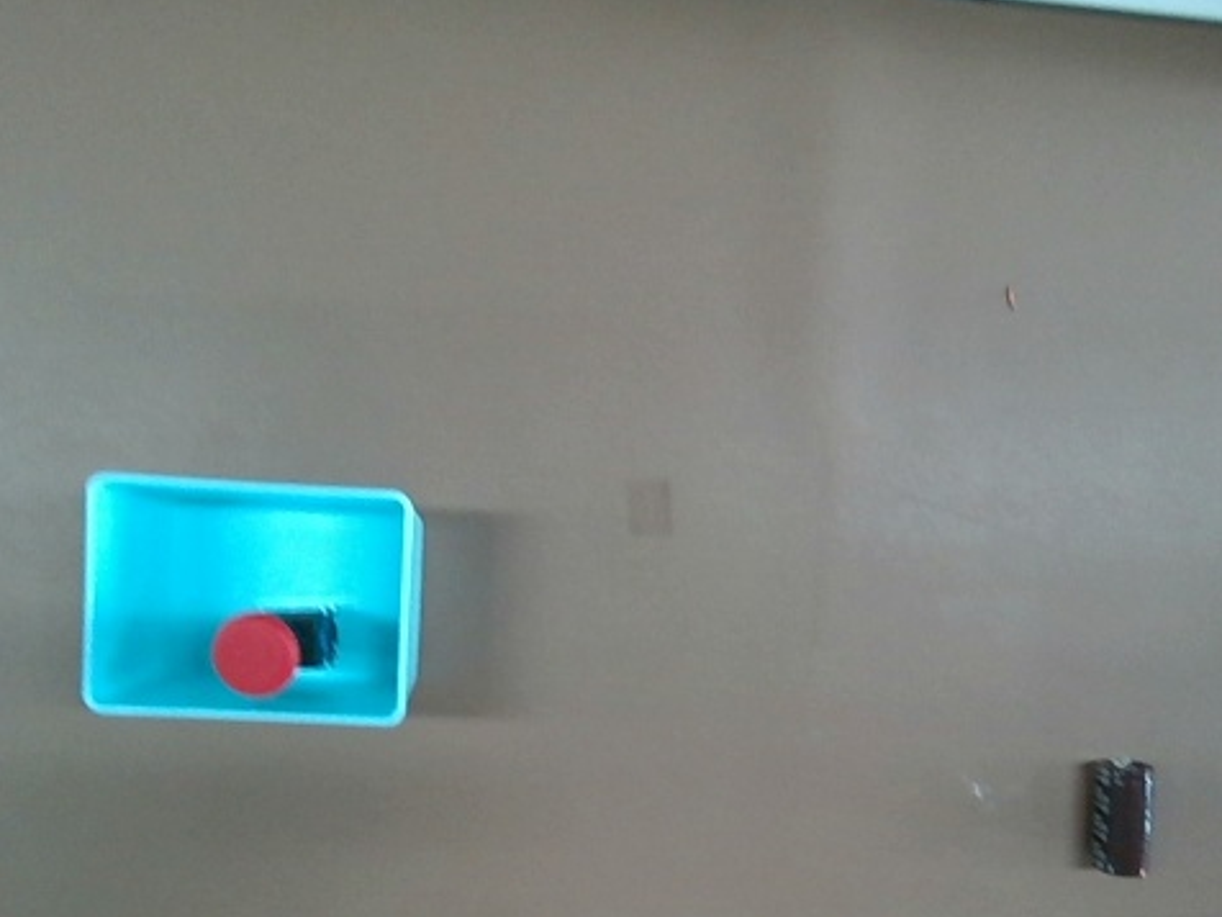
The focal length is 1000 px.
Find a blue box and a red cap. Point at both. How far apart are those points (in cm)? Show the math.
Blue box: pixel (186, 553), depth ~ 52.2 cm
Red cap: pixel (258, 653), depth ~ 45.0 cm
Offset in the image plane ~ 8.5 cm
Depth offset = 52.2 - 45.0 = 7.2 cm
Distance = sqrt(offset in the image plane**2 + depth offset**2) = sqrt(8.5**2 + 7.2**2) = 11.1 cm
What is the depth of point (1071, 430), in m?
0.561
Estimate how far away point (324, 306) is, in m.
0.520
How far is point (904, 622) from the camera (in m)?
0.559
